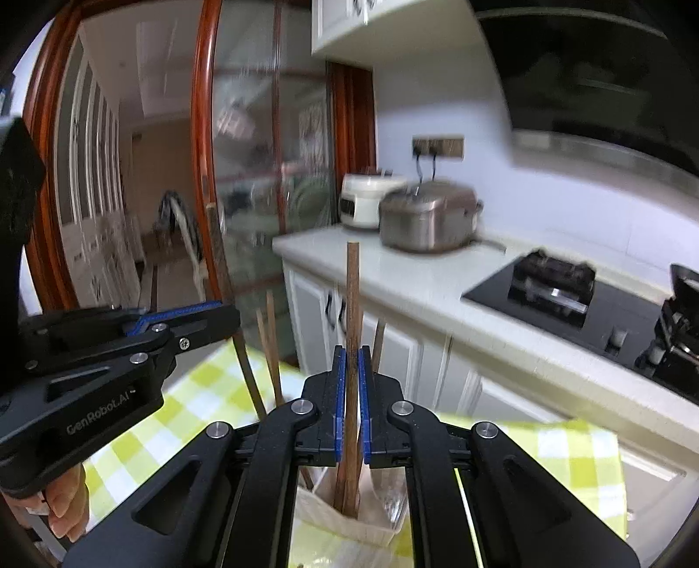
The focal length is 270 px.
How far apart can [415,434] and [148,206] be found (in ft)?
17.848

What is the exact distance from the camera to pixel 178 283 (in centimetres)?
290.2

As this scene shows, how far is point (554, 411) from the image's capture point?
1.133 ft

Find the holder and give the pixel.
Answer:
[344,522]

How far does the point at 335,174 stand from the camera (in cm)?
129.5

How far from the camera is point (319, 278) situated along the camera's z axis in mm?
860

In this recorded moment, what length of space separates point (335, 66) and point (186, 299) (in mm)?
2530

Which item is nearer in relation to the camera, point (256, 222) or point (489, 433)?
point (489, 433)

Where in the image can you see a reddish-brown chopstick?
(353, 297)

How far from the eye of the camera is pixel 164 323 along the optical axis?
0.101 meters

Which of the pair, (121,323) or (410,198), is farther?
(410,198)

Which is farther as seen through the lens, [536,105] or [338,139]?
[338,139]

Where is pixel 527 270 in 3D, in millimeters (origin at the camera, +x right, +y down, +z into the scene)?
(409, -43, 530)

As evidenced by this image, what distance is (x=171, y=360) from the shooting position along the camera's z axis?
87 millimetres

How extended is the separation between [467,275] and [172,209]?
6.892 ft

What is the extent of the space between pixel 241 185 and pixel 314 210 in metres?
0.416

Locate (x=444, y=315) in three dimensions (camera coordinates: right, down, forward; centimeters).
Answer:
(17.4, 4.9, 48.2)

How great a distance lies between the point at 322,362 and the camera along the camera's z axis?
1069 millimetres

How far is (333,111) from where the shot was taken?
3.742 feet
